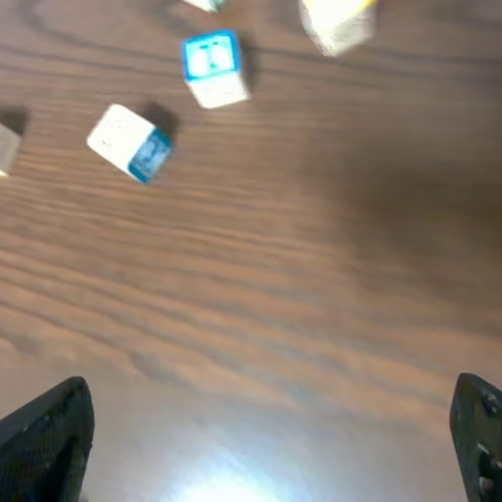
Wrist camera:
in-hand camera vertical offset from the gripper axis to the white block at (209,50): 2.6 inches up.
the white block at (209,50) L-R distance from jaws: 1.3 inches left.
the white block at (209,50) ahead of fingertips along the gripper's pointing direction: 8.5 inches.
